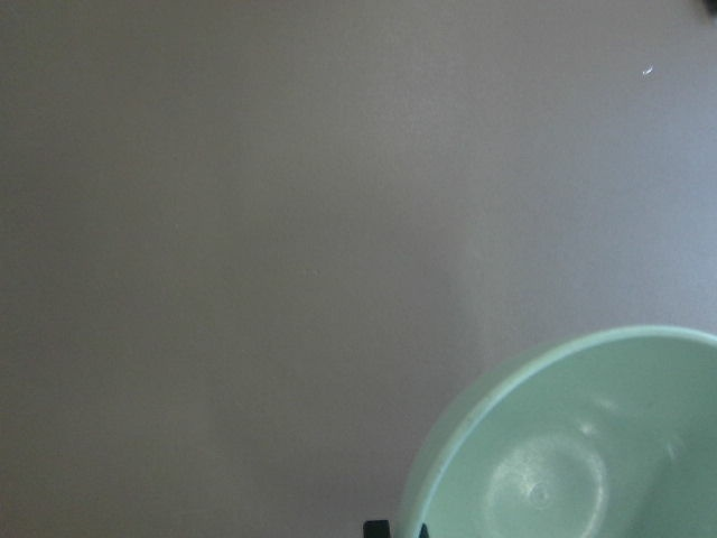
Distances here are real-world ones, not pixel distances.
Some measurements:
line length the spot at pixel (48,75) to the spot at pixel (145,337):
0.128 meters
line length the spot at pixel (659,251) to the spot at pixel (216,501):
0.290 meters
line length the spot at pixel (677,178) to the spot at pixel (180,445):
0.334 meters
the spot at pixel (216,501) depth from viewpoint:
0.232 meters
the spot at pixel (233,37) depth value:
0.266 meters
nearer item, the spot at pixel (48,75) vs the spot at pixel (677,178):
The spot at pixel (48,75)
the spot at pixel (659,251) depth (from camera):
0.324 meters
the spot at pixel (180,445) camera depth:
0.232 meters
